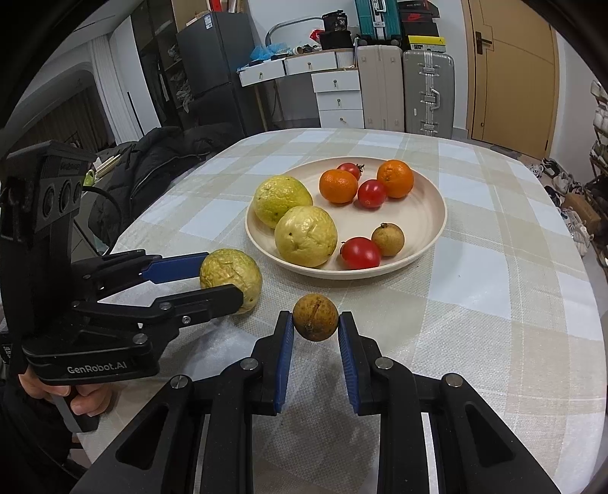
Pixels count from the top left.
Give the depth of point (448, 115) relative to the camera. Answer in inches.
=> 46.3 inches.
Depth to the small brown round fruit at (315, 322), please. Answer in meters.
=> 0.112 meters.
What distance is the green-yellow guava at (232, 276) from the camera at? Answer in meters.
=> 0.144 meters.
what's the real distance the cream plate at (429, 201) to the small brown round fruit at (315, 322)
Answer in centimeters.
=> 18.2 centimeters.
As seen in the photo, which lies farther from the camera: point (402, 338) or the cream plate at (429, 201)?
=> The cream plate at (429, 201).
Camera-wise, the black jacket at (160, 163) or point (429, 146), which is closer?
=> Point (429, 146).
